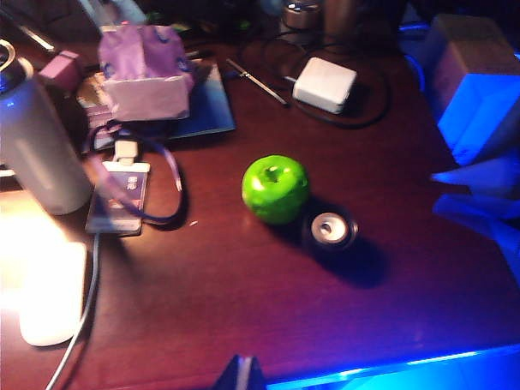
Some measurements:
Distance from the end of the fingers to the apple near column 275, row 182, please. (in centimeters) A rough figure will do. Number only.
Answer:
35
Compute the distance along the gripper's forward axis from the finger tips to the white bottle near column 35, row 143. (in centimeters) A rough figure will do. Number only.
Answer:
29
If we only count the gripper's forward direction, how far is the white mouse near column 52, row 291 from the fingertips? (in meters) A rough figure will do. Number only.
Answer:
0.25
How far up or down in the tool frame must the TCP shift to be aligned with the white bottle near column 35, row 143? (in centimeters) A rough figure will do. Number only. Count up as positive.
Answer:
-5
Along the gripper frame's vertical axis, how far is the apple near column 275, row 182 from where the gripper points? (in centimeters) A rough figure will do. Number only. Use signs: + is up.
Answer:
-11
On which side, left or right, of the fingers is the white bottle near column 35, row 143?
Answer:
left
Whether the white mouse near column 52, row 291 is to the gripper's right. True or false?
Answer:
False.
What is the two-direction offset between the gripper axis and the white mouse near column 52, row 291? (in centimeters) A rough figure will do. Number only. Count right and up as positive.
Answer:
[-23, -20]
